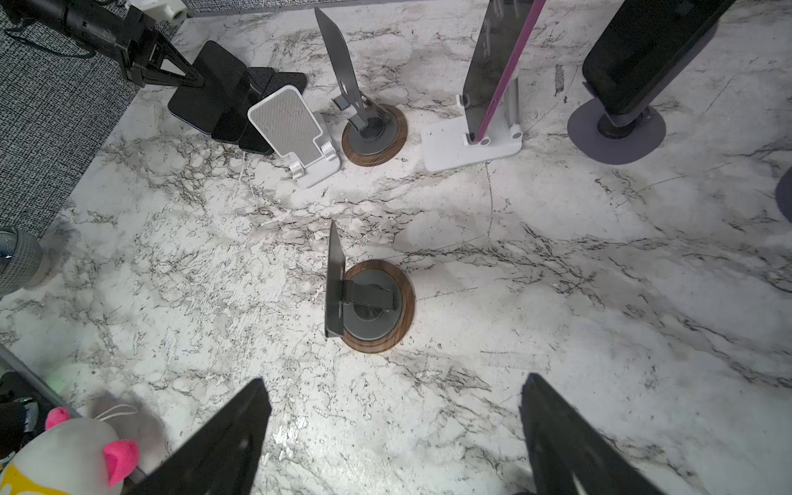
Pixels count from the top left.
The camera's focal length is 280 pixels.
[request] If a tool sits on the right side of the black phone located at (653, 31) in the camera's view and pushes it sideways, will the black phone move away from the gripper?
[reply] no
[request] Which direction, right or left, would you tug the black phone to get it nearer the middle of the image?
[reply] left
[request] Would taping a card over the left half of the image leave the dark round stand located at (611, 145) mostly uncovered?
[reply] yes
